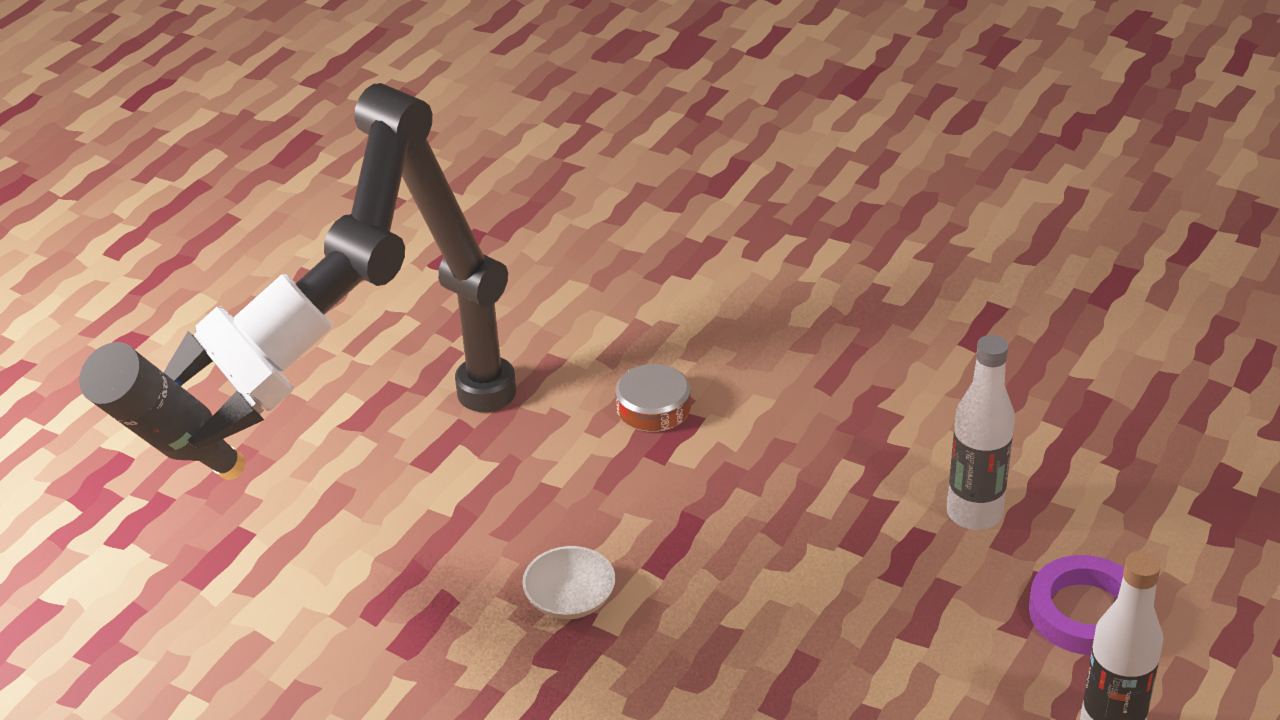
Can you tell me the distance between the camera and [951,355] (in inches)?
89.30

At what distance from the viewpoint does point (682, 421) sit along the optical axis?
219.1 cm

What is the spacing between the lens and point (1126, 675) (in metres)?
1.747

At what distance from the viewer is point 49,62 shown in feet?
9.311

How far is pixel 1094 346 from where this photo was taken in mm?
2272

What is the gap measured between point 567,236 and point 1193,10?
103.5cm

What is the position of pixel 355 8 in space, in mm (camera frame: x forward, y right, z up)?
(2926, -429, 530)

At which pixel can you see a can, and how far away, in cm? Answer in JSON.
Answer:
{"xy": [653, 397], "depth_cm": 217.8}

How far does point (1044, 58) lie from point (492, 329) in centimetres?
102.1

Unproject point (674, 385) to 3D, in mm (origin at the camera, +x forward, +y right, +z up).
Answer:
(2192, 39, -29)

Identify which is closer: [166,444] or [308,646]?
[166,444]

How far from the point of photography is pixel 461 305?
2142mm

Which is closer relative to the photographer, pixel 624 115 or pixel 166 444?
pixel 166 444

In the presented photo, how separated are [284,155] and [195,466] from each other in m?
0.610

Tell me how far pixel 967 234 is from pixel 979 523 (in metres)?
0.521

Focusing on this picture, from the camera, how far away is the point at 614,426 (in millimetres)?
2195

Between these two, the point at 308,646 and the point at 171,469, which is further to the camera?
the point at 171,469

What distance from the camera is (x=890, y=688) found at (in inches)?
74.53
